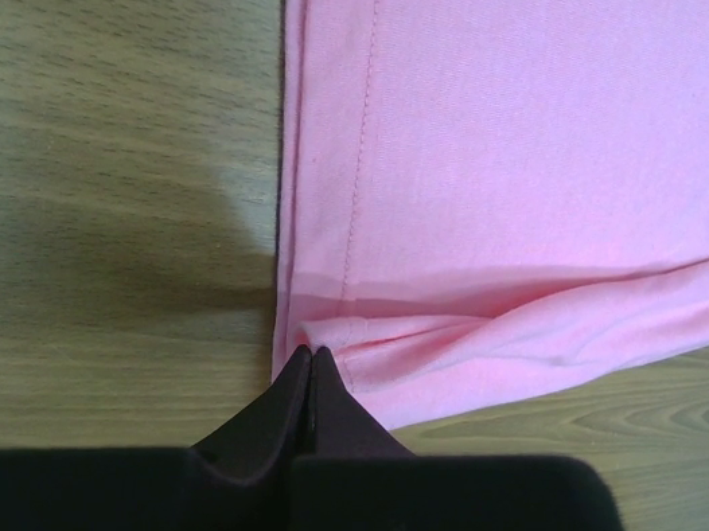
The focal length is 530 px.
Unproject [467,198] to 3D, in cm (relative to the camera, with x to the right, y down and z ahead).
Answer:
(3.7, -2.2, 17.4)

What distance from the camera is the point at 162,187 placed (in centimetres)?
13.2

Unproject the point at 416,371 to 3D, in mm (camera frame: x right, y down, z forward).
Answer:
(22, 39, 191)

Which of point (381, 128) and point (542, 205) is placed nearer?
point (381, 128)

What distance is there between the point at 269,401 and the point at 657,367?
0.257 metres

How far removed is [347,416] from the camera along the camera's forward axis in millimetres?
92

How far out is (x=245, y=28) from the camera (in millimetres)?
124

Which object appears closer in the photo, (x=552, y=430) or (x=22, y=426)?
(x=22, y=426)

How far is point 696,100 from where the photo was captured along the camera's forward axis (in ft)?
0.637

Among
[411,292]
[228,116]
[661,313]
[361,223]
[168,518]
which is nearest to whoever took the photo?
[168,518]

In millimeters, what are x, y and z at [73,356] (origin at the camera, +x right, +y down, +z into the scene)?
(-79, 26, 144)

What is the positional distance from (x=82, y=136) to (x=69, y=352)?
0.201 feet

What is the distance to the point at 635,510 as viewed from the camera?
375mm

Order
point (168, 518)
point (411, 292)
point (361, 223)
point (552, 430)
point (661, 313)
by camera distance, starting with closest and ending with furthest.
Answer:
point (168, 518) < point (361, 223) < point (411, 292) < point (661, 313) < point (552, 430)

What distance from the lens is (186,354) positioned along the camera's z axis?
15.8 cm

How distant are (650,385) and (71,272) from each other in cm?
28.9

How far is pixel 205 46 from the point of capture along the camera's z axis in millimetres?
122

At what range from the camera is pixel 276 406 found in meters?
0.096

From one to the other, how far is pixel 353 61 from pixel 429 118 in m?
0.030

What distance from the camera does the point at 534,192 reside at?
185mm

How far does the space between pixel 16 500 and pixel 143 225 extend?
0.113m

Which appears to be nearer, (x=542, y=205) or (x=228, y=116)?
(x=228, y=116)
